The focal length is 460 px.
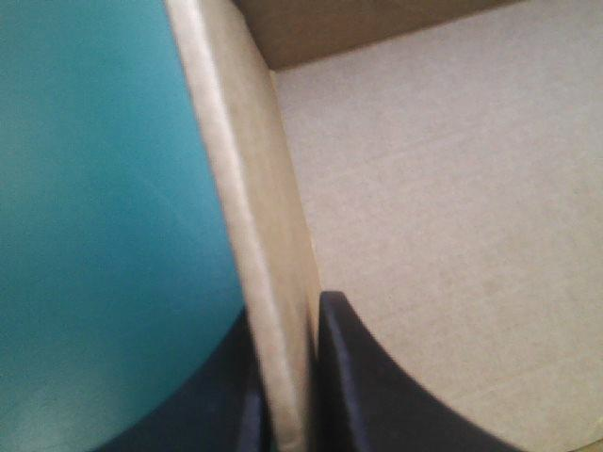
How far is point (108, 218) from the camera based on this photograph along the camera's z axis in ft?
0.963

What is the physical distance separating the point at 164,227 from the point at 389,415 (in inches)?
9.79

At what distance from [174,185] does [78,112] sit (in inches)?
3.07

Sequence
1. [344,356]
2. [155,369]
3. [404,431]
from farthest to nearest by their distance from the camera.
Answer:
[155,369] → [344,356] → [404,431]

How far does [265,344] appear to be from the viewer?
78 mm

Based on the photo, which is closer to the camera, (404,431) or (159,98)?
(404,431)

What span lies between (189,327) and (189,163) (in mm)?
103

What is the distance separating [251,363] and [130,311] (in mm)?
224

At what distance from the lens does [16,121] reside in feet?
0.981

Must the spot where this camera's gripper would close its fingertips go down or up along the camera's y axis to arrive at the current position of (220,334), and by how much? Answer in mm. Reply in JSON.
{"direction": "down", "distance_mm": 49}

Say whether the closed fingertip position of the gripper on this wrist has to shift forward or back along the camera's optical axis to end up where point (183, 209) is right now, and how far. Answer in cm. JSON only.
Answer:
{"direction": "forward", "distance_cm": 17.7}

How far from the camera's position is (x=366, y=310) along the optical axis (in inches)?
6.82

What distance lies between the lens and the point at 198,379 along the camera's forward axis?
3.06 inches

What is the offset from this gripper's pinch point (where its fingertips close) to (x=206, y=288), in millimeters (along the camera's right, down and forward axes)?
(-58, 22, 168)

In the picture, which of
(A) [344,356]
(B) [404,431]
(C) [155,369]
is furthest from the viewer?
(C) [155,369]

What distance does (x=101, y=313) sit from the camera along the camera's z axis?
282 mm

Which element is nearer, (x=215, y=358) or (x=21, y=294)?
(x=215, y=358)

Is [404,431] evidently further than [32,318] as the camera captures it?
No

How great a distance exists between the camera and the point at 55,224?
290 millimetres

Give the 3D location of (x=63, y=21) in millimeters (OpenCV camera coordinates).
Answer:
(-155, -120, 311)

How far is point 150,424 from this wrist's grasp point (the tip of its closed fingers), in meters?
0.060

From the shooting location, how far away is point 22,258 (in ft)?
0.935

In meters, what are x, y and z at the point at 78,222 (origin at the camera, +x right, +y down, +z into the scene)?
(-0.136, 0.012, 0.291)

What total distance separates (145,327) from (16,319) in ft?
0.245

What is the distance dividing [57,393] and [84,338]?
0.032 meters

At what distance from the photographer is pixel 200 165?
0.999ft

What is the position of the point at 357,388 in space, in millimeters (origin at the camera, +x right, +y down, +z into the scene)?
(10, 30, 75)
